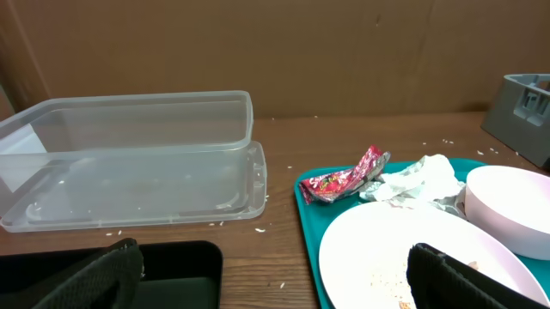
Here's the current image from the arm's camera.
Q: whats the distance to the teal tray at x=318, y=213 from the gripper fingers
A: 26.2 centimeters
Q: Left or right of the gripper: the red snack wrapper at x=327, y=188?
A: right
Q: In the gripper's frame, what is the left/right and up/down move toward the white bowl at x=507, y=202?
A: 29.3 centimeters right / 13.5 centimeters down
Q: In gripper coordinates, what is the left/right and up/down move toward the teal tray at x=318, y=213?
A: 5.3 centimeters right / 14.6 centimeters down
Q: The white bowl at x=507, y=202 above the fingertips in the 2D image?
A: yes
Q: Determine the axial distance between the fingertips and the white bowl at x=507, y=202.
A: 21.7 centimeters
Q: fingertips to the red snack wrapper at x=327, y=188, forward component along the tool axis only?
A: 23.8 centimeters
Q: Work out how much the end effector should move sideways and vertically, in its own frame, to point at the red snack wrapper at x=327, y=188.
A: 6.8 centimeters right / 12.6 centimeters down
